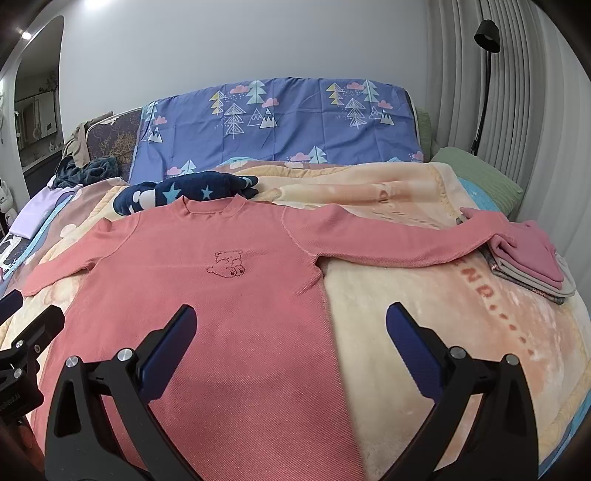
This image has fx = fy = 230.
Compare the depth of the spot at pixel x=164, y=190 and the small pink long-sleeved shirt at pixel x=207, y=296. Which is farther? -> The spot at pixel x=164, y=190.
Which is further off, the green pillow at pixel x=477, y=174 or the spot at pixel x=304, y=326? -> The green pillow at pixel x=477, y=174.
I want to know how far the cream plush blanket at pixel x=425, y=315 is from the camera. -> 21.3 centimetres.
how far is it the green pillow at pixel x=477, y=174 to the cream plush blanket at pixel x=425, y=315 -> 87.3 centimetres.
Give me the range from the camera to the spot at pixel x=447, y=353. -> 6.3 centimetres.
closest to cam between the spot at pixel x=283, y=182 and the spot at pixel x=465, y=133? -> The spot at pixel x=283, y=182.
The spot at pixel x=454, y=190 is how far from the camera? -> 58.0 centimetres.
